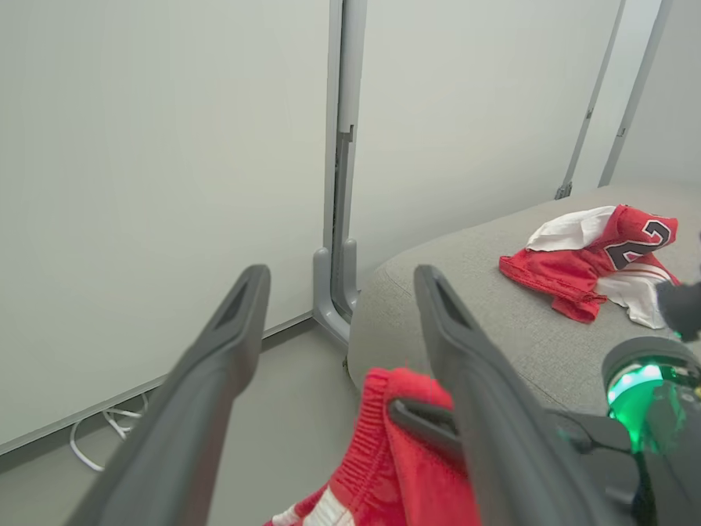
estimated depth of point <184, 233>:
24.3 inches
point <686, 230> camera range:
26.6 inches
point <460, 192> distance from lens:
41.2 inches
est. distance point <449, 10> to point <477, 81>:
7.6 inches
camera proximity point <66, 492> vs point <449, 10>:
point <66, 492>
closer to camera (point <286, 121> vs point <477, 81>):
point <286, 121>
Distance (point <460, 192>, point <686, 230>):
19.9 inches
